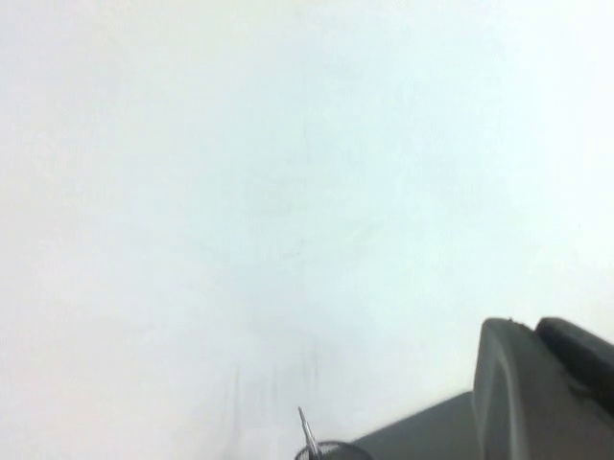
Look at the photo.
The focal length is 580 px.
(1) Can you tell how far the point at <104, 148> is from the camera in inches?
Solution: 22.3
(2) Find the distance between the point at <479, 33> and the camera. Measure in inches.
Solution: 26.1
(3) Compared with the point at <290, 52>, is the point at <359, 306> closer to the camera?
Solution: No
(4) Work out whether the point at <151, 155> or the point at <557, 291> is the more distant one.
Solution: point at <557, 291>
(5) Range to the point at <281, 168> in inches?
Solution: 24.9
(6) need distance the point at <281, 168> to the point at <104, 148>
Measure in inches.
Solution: 7.1
